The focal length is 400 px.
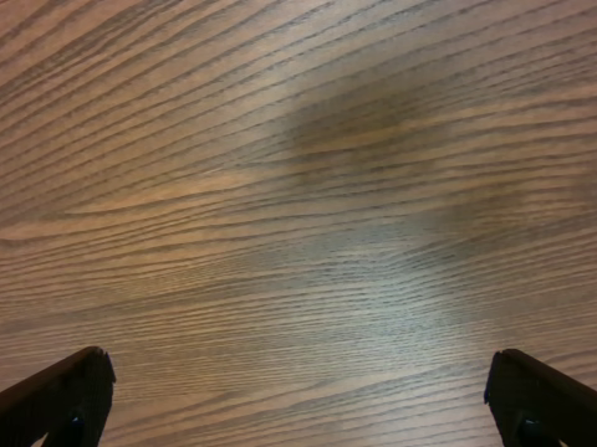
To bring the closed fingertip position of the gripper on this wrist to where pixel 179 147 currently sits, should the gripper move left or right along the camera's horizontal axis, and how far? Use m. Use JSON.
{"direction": "left", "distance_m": 0.070}

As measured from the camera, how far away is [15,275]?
0.294 m

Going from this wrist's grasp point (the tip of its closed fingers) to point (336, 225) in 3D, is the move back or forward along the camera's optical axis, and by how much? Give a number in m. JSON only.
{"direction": "forward", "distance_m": 0.147}

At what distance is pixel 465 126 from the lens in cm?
21.1

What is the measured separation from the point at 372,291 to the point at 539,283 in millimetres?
97

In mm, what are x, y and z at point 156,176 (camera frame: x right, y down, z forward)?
(-87, -29, 248)

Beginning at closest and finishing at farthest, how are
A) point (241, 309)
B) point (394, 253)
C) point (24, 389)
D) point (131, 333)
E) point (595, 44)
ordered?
point (24, 389) < point (595, 44) < point (394, 253) < point (241, 309) < point (131, 333)

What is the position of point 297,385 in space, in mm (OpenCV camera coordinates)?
(0, 117, 292)

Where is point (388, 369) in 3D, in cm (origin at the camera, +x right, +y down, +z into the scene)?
(6.2, 10.0, 27.4)

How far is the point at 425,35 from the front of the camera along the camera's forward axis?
19.8 centimetres

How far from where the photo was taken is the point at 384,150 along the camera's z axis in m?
0.222

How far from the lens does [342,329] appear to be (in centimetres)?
26.8

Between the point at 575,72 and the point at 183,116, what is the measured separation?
0.672 ft

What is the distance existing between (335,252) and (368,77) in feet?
0.337

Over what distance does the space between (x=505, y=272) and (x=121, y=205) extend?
241 mm

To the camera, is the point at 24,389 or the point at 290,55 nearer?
the point at 24,389

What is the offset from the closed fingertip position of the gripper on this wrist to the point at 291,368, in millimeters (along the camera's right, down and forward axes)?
(-5, 68, 192)

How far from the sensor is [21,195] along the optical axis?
0.268 metres

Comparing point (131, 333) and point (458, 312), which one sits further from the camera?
point (131, 333)

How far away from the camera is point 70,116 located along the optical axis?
0.242 m

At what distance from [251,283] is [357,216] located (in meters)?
0.083

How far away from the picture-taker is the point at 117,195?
0.257 metres

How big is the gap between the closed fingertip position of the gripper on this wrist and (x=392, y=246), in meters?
0.158

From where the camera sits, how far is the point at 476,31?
0.636ft

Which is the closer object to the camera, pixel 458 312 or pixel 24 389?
pixel 24 389

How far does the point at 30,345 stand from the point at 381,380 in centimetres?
27.3

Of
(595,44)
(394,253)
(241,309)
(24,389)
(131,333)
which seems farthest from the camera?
(131,333)
